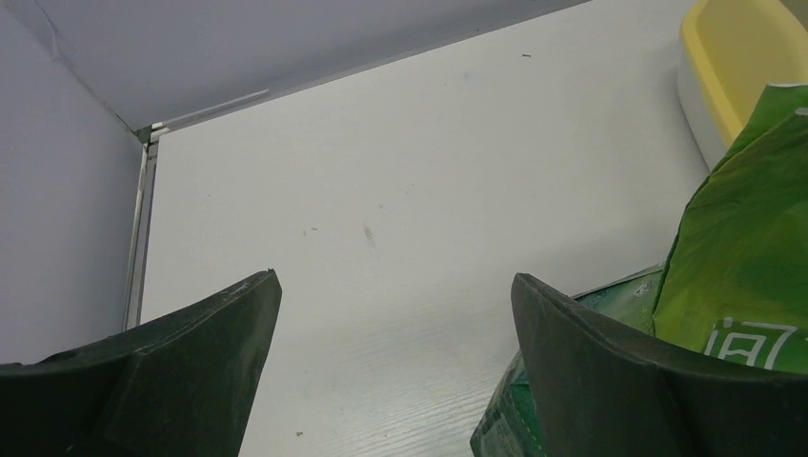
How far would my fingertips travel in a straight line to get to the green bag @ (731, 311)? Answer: The separation between the fingertips and the green bag @ (731, 311) measures 14.7 cm.
